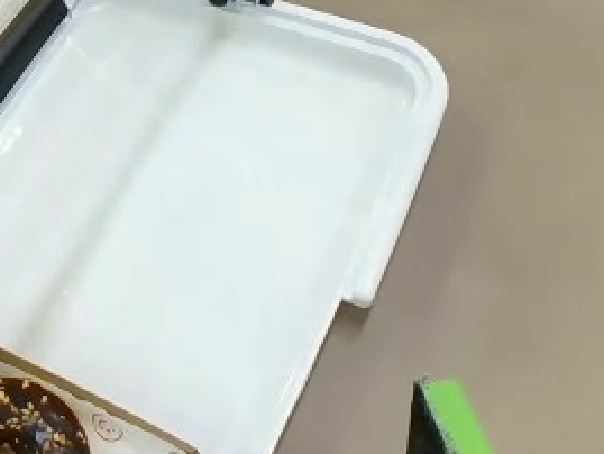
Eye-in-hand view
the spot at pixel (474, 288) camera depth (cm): 45
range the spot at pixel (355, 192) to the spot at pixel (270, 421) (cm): 15
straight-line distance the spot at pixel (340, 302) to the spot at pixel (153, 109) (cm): 17
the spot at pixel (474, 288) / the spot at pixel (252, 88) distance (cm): 19
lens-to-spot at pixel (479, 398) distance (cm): 42
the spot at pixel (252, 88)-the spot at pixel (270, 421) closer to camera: spot at pixel (270, 421)
